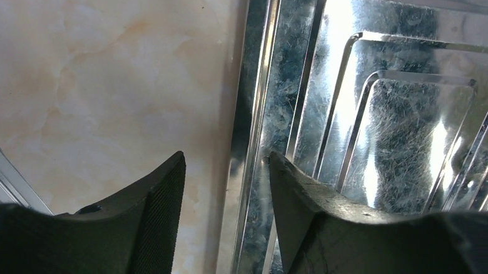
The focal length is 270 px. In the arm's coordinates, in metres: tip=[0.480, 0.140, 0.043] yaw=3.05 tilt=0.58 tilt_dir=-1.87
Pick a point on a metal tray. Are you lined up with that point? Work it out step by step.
Metal tray: pixel (363, 91)
Going straight down, the gripper lands at: (223, 145)
Error right in the image ≈ 0.092 m
Error up in the image ≈ 0.032 m
Image right, in the arm's axes = (cos(yaw), sin(yaw)) = (cos(3.05), sin(3.05)) = (-0.996, 0.091)
Image up, in the arm's axes = (-sin(yaw), cos(yaw)) = (-0.091, -0.996)
Move = error right × image right + error up × image up = 0.092 × (-0.996, 0.091) + 0.032 × (-0.091, -0.996) = (-0.095, -0.024) m
Target = tip + move = (0.480, 0.140) + (-0.095, -0.024) = (0.385, 0.116) m
Distance to move = √((-0.095)² + (-0.024)²) = 0.098 m
Lined up (within 0.02 m)? 0.098 ≥ 0.02, so no
